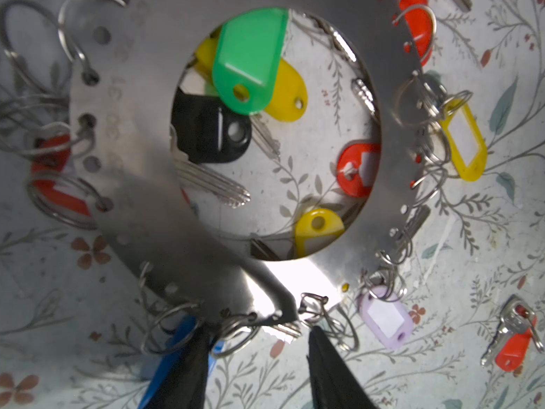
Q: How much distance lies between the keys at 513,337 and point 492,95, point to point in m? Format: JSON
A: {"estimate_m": 0.166}
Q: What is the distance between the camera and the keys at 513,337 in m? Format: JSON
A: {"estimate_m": 0.186}
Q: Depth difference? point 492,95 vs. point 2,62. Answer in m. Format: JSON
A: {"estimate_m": 0.075}
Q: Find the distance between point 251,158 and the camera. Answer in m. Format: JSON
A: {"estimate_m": 0.096}
